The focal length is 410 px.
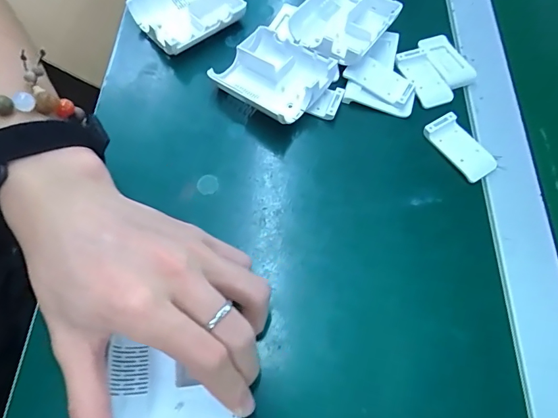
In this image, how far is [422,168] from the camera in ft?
0.99

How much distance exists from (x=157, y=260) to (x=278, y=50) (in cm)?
21.6

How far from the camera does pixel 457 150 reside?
307mm

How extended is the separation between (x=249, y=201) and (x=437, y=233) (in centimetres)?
13.4

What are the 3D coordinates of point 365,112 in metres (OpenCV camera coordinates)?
(0.070, -0.078, 0.326)

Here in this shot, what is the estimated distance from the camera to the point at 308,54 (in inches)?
12.74

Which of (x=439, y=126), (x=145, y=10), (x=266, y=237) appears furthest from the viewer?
(x=145, y=10)

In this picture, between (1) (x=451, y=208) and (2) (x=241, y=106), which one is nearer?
(1) (x=451, y=208)

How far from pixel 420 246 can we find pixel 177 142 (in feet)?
0.63

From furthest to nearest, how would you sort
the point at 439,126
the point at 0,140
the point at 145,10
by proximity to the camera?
the point at 145,10
the point at 439,126
the point at 0,140

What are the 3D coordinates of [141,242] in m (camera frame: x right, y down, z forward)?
(-0.068, 0.016, 0.202)

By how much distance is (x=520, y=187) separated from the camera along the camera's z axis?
0.30m

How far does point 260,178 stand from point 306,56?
10.9 cm

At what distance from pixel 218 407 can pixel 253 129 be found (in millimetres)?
197

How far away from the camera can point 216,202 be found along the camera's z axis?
0.29m

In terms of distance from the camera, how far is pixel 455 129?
317 mm

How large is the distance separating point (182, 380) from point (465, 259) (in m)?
0.20

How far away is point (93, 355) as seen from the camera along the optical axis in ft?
0.66

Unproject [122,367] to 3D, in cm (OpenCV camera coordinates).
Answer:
(-8.7, 8.8, 22.8)

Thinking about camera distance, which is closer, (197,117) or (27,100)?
(27,100)

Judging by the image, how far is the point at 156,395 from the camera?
0.23 metres

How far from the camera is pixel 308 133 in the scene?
0.32 meters
